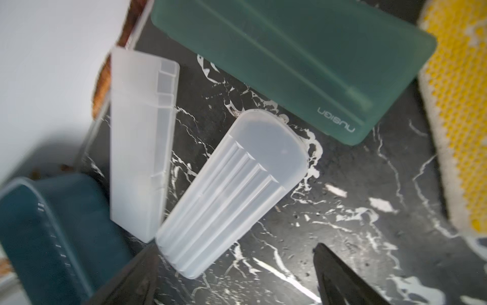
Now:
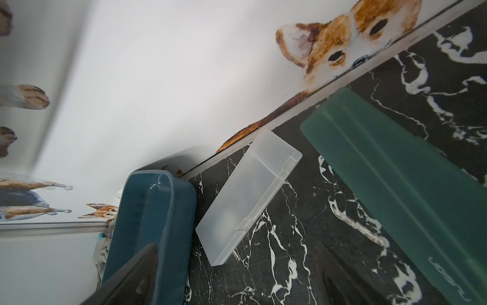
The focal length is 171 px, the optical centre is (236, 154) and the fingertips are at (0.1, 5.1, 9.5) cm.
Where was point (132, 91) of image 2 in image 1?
out of view
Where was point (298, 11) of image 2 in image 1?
out of view
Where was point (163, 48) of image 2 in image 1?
out of view
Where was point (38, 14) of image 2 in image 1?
out of view
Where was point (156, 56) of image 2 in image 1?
out of view
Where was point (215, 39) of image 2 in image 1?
out of view
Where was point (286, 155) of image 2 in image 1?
[154, 71]
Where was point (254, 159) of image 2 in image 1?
[127, 97]
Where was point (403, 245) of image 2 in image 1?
[296, 110]
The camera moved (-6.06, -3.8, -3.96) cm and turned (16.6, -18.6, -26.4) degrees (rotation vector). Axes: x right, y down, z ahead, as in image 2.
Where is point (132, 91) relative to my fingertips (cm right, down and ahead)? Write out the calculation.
Match in image 1: out of view, so can't triangulate
Depth ≈ 23.3 cm
Right of the camera ≈ -14.1 cm
Down from the camera ≈ -8.0 cm
From the fingertips = (right, down, depth) - fingertips = (-14.1, -8.0, 23.3) - (0.1, 5.1, 9.5) = (-14.2, -13.1, 13.8) cm
Would closing now pinch that exact spot? no
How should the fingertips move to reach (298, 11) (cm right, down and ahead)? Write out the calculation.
Match in image 1: out of view, so can't triangulate
Depth ≈ 18.4 cm
Right of the camera ≈ 6.8 cm
Down from the camera ≈ -14.4 cm
From the fingertips = (right, down, depth) - fingertips = (6.8, -14.4, 18.4) - (0.1, 5.1, 9.5) = (6.7, -19.5, 8.9) cm
Would closing now pinch that exact spot? no
